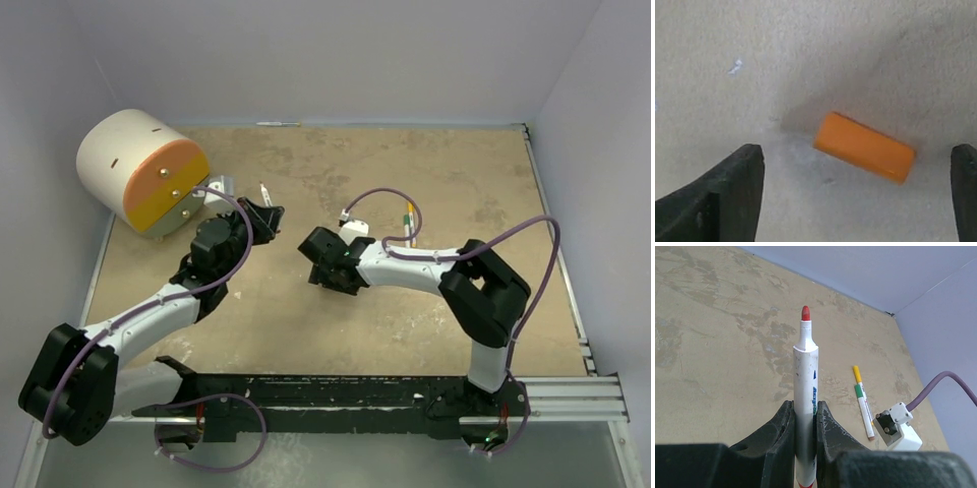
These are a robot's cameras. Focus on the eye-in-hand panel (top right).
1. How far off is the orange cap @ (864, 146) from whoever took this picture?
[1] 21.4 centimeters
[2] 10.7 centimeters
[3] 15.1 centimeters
[3]
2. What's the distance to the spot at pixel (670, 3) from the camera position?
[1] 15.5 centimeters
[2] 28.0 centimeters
[1]
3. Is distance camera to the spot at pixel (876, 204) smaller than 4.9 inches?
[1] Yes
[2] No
[2]
